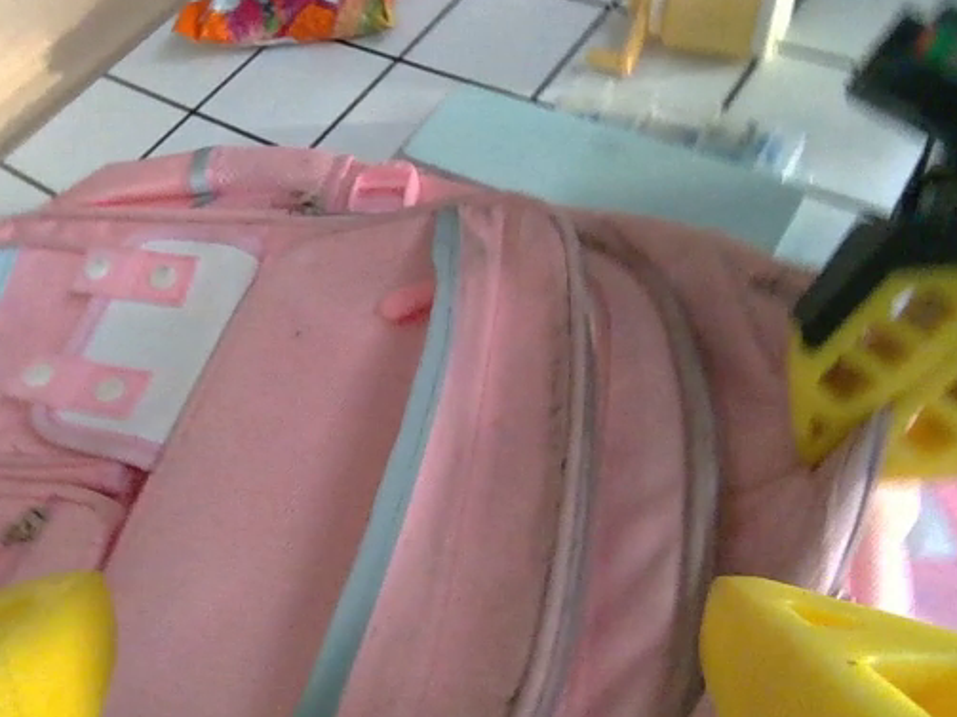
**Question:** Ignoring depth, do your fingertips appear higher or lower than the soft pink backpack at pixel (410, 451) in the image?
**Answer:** lower

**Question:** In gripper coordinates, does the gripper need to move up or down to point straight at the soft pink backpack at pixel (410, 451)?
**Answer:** down

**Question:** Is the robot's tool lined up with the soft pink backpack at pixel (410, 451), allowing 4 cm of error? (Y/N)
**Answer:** N

